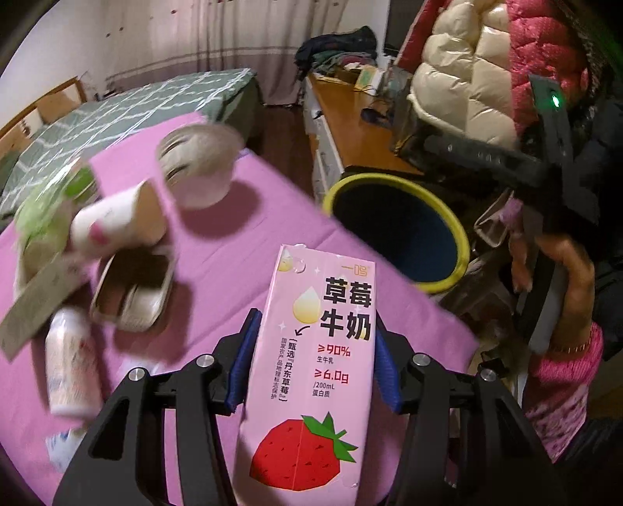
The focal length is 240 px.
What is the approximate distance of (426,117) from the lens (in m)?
0.412

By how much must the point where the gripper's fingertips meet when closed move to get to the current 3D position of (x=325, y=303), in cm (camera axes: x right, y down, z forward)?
(0.7, -1.5, -2.8)

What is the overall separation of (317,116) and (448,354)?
4.684ft

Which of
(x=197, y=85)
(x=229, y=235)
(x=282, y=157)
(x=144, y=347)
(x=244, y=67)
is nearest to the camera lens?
(x=144, y=347)

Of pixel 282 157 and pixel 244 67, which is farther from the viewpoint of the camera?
pixel 244 67

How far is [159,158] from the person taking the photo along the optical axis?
0.182 m

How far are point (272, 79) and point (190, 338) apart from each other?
112.84 inches

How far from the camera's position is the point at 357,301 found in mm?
104

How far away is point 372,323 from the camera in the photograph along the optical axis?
0.099 m

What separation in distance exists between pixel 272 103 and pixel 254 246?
2820 millimetres

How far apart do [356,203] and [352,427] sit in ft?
1.214

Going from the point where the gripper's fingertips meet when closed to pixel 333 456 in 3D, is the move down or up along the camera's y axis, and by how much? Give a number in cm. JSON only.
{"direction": "down", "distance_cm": 3.4}

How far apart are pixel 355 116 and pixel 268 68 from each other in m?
1.943

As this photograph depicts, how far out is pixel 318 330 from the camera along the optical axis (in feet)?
0.311

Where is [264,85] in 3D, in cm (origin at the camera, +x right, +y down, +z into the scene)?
(-50.3, -193.2, 218.7)

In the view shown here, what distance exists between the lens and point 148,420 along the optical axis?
0.156 feet

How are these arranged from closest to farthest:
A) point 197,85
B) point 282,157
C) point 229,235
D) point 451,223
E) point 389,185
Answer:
1. point 229,235
2. point 451,223
3. point 389,185
4. point 197,85
5. point 282,157

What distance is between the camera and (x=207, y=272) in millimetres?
187

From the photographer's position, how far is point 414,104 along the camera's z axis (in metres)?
0.456

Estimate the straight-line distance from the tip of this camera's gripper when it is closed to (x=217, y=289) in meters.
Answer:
0.088

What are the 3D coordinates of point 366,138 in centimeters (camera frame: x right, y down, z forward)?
(20.4, -42.2, 77.3)

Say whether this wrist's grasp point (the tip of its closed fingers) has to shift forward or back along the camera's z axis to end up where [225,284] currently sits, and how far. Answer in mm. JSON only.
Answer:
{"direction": "forward", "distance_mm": 53}

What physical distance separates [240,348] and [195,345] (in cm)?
9.0

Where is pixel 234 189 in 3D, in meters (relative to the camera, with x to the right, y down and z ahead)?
(-0.083, -0.075, 0.252)

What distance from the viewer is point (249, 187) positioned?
25.8 cm

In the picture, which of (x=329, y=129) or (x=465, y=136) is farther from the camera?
(x=329, y=129)
